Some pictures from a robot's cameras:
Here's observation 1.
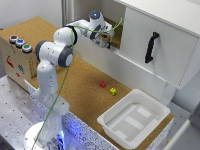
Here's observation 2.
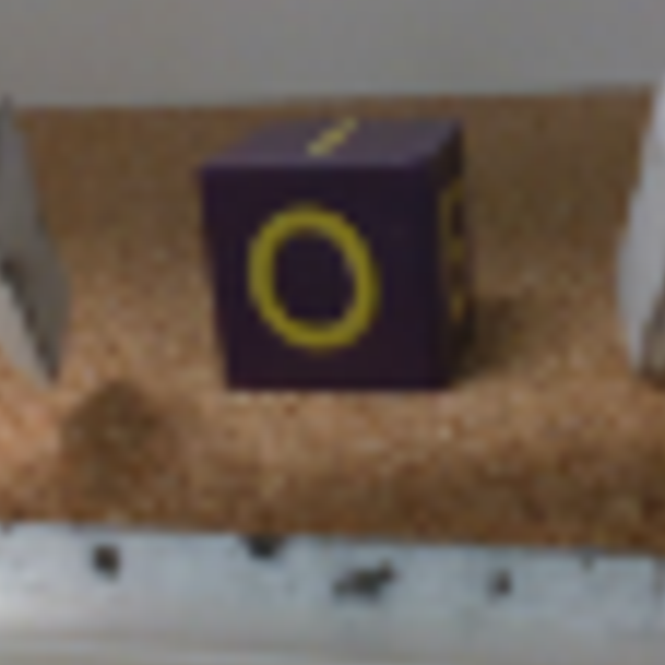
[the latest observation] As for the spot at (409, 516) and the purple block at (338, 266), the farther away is the purple block at (338, 266).
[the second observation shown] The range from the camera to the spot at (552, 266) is 0.242 metres.
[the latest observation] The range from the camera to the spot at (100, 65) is 0.482 metres.
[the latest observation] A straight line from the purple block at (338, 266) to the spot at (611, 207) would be 0.117 metres long.
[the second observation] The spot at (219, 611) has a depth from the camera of 0.161 metres.
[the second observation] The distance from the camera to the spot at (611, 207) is 0.280 metres.
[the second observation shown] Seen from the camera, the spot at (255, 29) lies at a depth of 0.465 metres.
